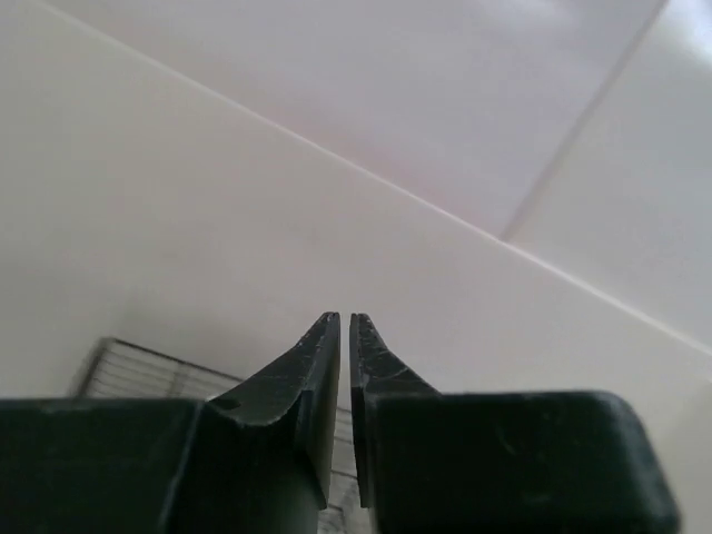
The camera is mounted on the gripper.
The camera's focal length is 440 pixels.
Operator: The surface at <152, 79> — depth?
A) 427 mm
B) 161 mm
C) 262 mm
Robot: A
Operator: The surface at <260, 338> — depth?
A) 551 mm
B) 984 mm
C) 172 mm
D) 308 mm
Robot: A
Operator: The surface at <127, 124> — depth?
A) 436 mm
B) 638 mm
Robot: A
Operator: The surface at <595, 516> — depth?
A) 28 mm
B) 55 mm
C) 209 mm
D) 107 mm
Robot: A
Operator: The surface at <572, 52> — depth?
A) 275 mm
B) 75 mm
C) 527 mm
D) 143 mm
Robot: C
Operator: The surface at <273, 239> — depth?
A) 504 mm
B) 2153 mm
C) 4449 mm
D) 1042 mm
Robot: A
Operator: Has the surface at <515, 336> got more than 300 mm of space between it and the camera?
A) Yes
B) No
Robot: A
